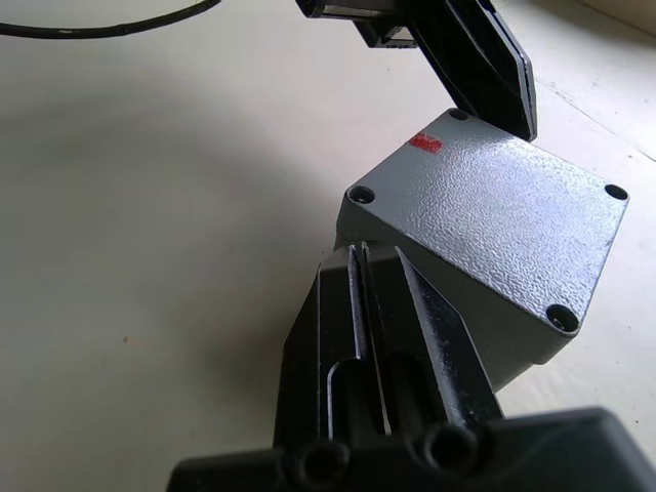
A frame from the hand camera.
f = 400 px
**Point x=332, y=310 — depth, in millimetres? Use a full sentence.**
The z-distance from the camera to point x=332, y=310 is 79 millimetres.

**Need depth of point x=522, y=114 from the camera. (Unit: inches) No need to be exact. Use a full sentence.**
Point x=522, y=114 lies at roughly 6 inches from the camera.

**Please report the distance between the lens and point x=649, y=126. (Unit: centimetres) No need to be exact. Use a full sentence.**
Point x=649, y=126 lies at roughly 28 centimetres from the camera.

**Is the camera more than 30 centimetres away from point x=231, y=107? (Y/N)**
N

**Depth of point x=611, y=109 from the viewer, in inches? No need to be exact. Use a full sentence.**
The depth of point x=611, y=109 is 11 inches.

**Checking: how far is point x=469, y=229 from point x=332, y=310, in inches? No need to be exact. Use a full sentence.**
The Euclidean distance from point x=469, y=229 to point x=332, y=310 measures 2 inches.

